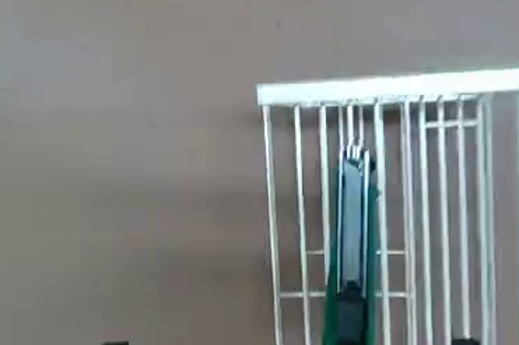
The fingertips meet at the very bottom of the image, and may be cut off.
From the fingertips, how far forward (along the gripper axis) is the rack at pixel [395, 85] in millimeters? 202 mm
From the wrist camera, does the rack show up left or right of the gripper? right
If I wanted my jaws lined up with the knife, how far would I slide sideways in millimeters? right 26 mm
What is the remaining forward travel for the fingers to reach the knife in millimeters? 227 mm
